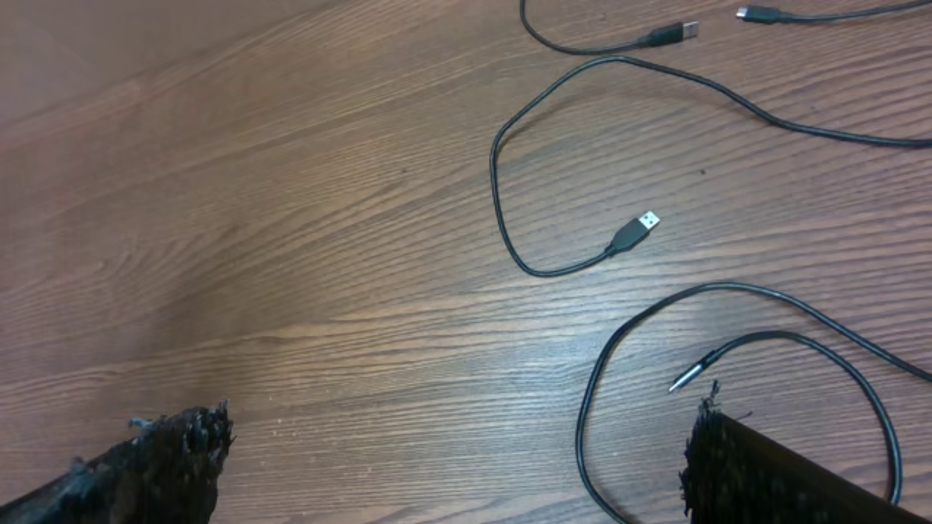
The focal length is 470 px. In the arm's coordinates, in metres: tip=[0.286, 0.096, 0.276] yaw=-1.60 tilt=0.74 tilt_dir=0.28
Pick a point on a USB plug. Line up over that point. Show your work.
USB plug: at (637, 230)
Spot straight below the gripper: (561, 403)
Offset right in the picture ≈ 0.065 m
Offset up in the picture ≈ 0.131 m
Picture right, in the arm's axes = (cos(yaw), sin(yaw)) = (cos(-1.60), sin(-1.60)) = (-0.029, -1.000)
Picture up, in the arm's axes = (-sin(yaw), cos(yaw)) = (1.000, -0.029)
Move = offset right × picture right + offset up × picture up = 0.065 × (-0.029, -1.000) + 0.131 × (1.000, -0.029) = (0.129, -0.069) m
Goal = tip + move = (0.286, 0.096) + (0.129, -0.069) = (0.415, 0.027) m
Distance to move = √(0.129² + (-0.069)²) = 0.146 m
Lined up already (within 0.02 m)? 0.146 ≥ 0.02, so no
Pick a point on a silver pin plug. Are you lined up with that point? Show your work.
Silver pin plug: at (692, 373)
Spot straight below the gripper: (561, 403)
Offset right in the picture ≈ 0.093 m
Offset up in the picture ≈ 0.022 m
Picture right, in the arm's axes = (cos(yaw), sin(yaw)) = (cos(-1.60), sin(-1.60)) = (-0.029, -1.000)
Picture up, in the arm's axes = (-sin(yaw), cos(yaw)) = (1.000, -0.029)
Move = offset right × picture right + offset up × picture up = 0.093 × (-0.029, -1.000) + 0.022 × (1.000, -0.029) = (0.019, -0.094) m
Goal = tip + move = (0.286, 0.096) + (0.019, -0.094) = (0.305, 0.002) m
Distance to move = √(0.019² + (-0.094)²) = 0.096 m
Lined up (within 0.02 m)? 0.096 ≥ 0.02, so no
